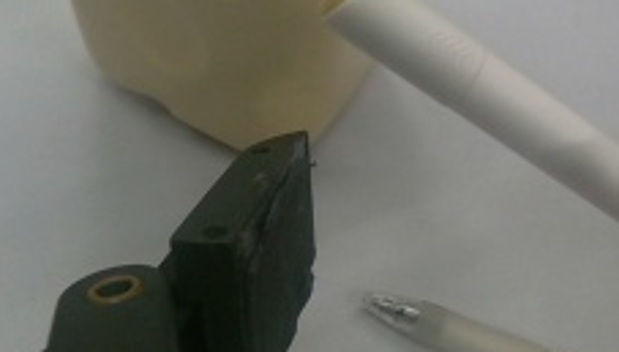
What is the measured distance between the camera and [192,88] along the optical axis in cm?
17.3

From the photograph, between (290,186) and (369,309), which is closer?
(290,186)

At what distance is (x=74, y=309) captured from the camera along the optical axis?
6.9 centimetres

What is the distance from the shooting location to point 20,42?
0.212 m

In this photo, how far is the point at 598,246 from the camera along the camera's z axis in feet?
0.633

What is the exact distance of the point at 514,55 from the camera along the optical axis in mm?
237

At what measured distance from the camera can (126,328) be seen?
6.5 cm

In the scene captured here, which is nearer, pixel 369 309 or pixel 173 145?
pixel 369 309

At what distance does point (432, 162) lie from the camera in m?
0.205

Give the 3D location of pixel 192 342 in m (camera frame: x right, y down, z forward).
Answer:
(-0.013, 0.019, 0.072)

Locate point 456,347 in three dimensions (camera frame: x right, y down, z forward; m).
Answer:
(0.042, 0.049, 0.165)

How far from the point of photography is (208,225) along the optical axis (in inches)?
2.91

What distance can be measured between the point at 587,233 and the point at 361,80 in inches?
3.89

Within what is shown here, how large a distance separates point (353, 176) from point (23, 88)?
0.107 meters

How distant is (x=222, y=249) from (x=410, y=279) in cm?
12.0

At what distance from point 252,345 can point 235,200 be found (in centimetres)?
1.8

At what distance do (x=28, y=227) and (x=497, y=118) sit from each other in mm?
136

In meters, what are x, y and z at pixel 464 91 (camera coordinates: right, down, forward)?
(0.027, -0.015, 0.099)

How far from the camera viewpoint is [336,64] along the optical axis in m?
0.162

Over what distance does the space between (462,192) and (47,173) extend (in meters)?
0.128

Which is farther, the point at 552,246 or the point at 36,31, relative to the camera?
the point at 36,31

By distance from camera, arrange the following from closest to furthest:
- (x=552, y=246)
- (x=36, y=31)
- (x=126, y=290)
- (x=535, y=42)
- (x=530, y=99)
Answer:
(x=126, y=290) → (x=530, y=99) → (x=552, y=246) → (x=36, y=31) → (x=535, y=42)

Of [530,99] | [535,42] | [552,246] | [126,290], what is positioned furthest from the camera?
[535,42]
